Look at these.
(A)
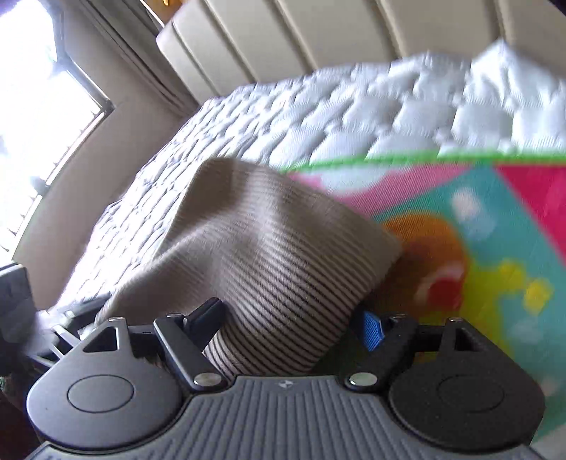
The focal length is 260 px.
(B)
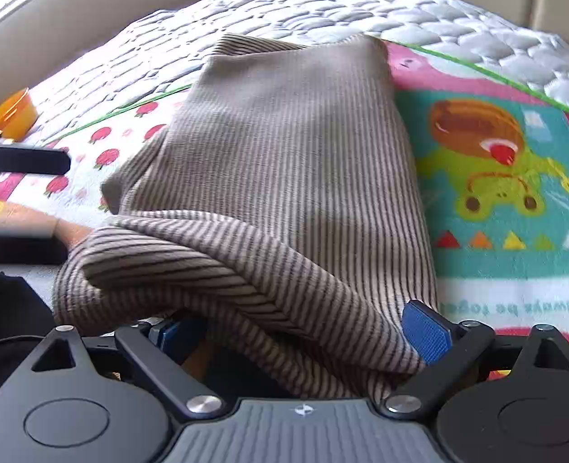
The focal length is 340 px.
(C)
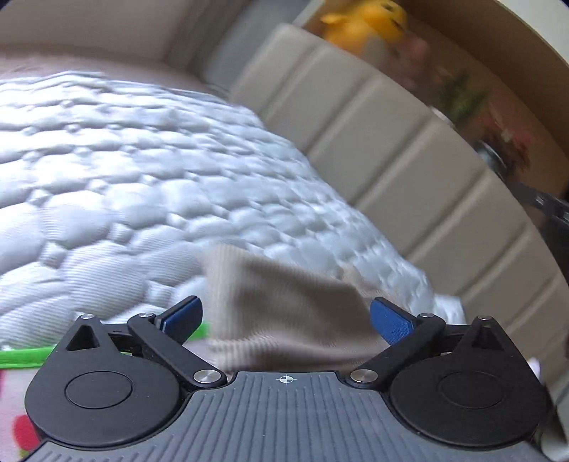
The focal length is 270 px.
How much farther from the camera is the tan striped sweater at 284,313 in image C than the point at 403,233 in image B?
1.8 in

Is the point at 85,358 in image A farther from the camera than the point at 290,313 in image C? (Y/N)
N

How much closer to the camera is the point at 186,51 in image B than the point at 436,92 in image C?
15.3 in

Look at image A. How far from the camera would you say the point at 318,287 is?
4.5 in

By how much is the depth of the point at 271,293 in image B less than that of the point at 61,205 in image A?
39.3 in

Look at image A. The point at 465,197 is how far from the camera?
6.4 in

